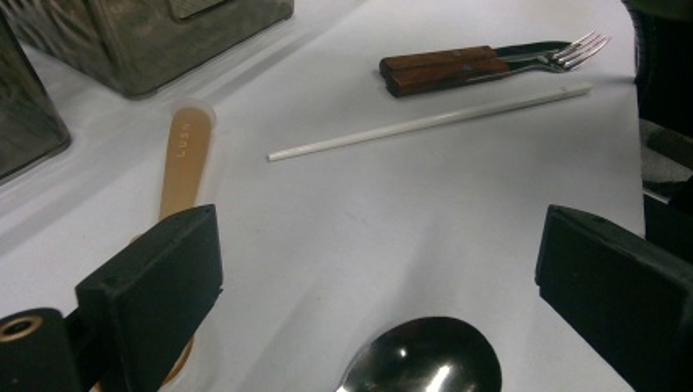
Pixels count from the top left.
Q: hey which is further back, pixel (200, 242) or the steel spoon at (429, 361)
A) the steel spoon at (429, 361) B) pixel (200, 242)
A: A) the steel spoon at (429, 361)
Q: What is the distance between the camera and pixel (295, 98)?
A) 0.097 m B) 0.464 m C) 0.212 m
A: C) 0.212 m
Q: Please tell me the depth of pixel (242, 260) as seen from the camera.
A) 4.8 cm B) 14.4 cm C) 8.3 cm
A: B) 14.4 cm
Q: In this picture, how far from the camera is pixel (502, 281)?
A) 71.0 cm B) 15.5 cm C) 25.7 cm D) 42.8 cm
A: B) 15.5 cm
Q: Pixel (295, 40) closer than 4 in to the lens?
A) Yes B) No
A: B) No
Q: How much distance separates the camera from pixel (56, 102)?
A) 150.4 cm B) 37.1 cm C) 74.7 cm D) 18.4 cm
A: D) 18.4 cm
